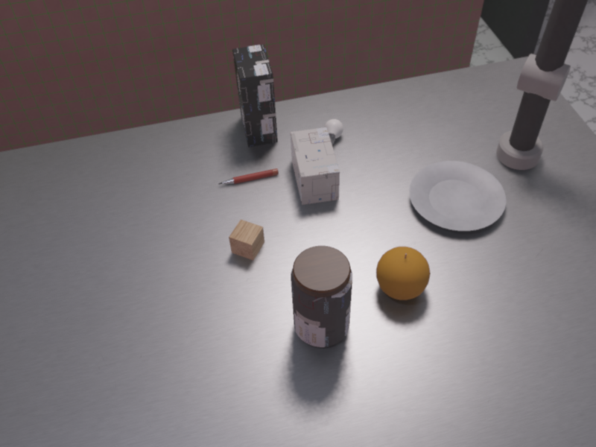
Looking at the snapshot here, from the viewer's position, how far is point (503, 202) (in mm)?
1087

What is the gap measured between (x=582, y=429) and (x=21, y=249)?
92.1 cm

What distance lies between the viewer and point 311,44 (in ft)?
5.026

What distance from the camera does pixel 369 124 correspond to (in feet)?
4.117

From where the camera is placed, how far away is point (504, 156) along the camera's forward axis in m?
1.152

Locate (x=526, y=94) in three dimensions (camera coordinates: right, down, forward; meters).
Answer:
(0.390, -0.220, 1.064)

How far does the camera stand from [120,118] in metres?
1.559

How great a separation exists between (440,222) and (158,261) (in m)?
0.484

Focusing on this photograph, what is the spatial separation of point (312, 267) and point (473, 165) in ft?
1.507

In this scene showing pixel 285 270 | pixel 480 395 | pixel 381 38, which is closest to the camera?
pixel 480 395

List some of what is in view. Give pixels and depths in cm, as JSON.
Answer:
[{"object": "box", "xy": [314, 165], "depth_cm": 108.1}, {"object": "block", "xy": [246, 239], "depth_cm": 101.7}]

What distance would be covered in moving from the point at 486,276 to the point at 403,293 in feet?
0.536

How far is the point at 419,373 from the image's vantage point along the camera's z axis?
901mm

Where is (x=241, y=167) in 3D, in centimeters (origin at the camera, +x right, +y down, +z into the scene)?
(-10.7, -10.6, 118.5)

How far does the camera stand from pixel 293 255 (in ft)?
3.430

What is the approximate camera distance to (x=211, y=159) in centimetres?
120.2

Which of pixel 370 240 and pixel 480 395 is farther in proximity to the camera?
pixel 370 240
